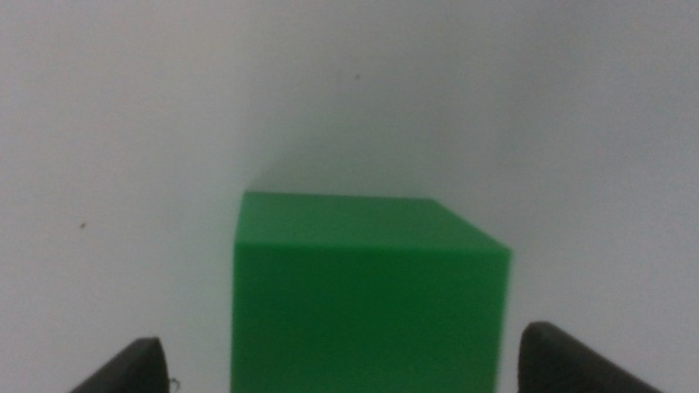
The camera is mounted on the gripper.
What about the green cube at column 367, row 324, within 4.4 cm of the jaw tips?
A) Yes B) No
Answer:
A)
